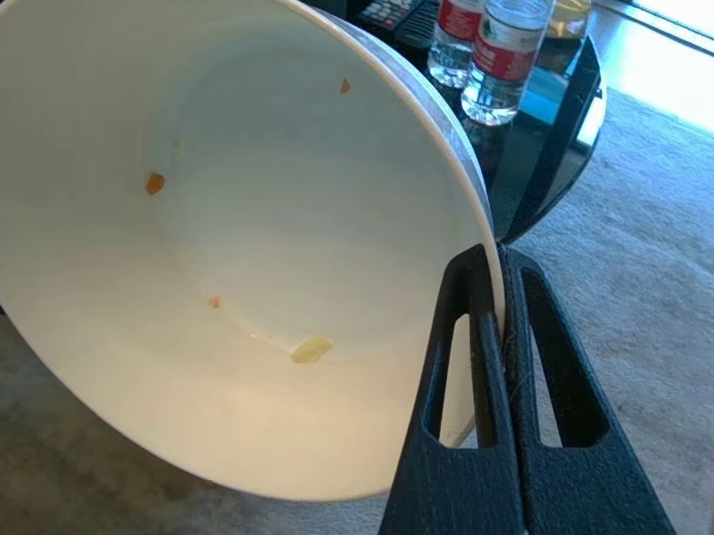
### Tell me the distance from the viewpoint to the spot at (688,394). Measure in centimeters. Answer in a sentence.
In this image, the depth of the spot at (688,394) is roughly 92.6 cm.

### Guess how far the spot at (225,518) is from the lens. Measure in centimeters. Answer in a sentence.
The spot at (225,518) sits 77.7 cm from the camera.

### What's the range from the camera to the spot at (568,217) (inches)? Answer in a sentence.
The camera sees the spot at (568,217) at a depth of 46.2 in.

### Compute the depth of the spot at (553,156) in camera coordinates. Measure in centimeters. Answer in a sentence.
The spot at (553,156) appears at a camera distance of 61.0 cm.

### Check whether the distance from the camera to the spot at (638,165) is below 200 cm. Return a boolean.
True

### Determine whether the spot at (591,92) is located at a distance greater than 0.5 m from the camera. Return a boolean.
True

